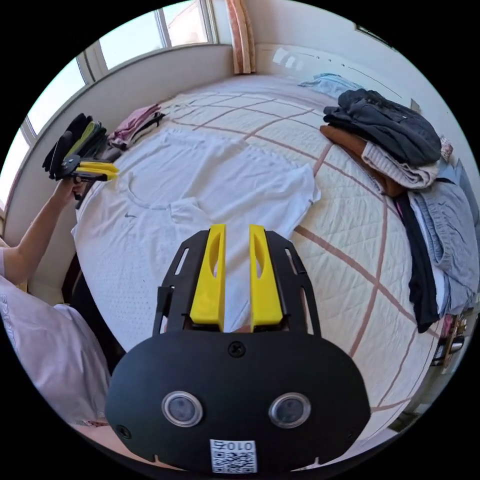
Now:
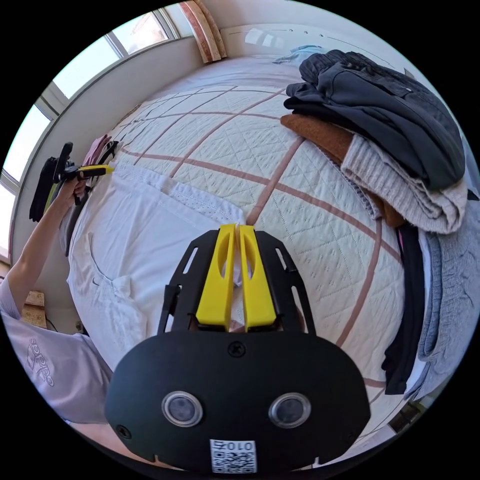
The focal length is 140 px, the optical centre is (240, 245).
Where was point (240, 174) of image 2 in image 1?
[299, 151]
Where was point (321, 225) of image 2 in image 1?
[352, 186]
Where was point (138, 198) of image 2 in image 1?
[206, 149]
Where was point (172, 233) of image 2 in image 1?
[251, 172]
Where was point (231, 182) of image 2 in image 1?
[293, 154]
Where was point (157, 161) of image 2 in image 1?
[221, 131]
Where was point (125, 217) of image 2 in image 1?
[189, 161]
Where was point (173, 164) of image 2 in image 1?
[241, 135]
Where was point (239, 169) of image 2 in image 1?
[298, 149]
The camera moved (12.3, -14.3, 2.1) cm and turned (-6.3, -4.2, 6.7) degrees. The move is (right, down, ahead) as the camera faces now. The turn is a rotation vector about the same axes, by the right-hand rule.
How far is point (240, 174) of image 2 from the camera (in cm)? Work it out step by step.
Same point in image 1: (299, 151)
Lens distortion: too large to triangulate
Depth by eye ≈ 20.3 cm
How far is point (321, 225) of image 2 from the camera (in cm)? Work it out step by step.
Same point in image 1: (352, 186)
Lens distortion: too large to triangulate
Depth by eye ≈ 16.5 cm
